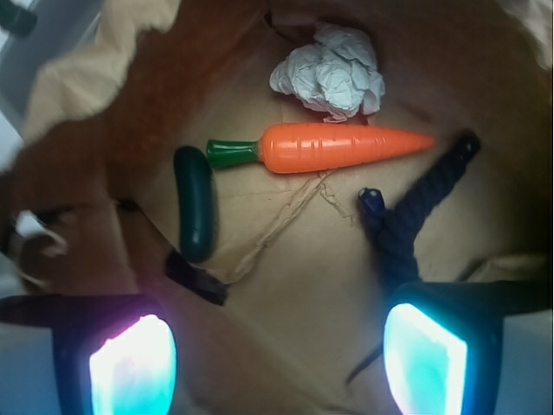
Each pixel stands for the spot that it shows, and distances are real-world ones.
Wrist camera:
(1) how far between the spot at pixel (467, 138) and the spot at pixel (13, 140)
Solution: 0.404 meters
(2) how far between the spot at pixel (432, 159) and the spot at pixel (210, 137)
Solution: 0.139 meters
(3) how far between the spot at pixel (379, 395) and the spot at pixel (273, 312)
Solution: 0.083 meters
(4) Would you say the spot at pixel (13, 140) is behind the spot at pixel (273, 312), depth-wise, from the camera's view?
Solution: yes
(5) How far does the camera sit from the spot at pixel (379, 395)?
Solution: 0.168 meters
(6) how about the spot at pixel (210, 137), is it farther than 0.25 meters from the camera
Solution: no
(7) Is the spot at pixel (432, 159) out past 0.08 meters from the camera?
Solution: yes
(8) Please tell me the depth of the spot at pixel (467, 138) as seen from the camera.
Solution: 0.158 meters
